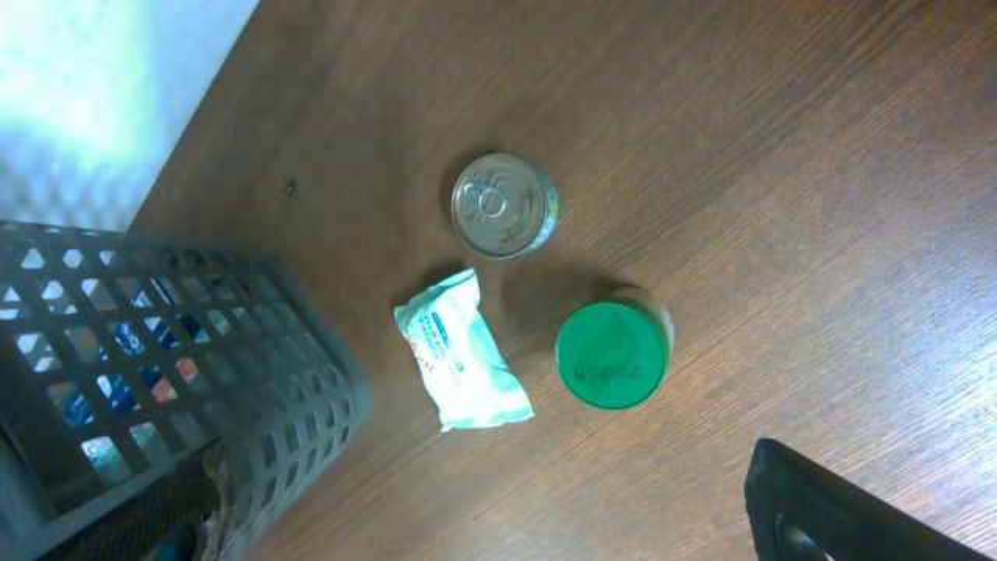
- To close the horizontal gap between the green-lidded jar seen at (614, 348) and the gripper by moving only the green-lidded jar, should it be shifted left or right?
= left
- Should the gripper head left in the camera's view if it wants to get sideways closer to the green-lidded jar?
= no
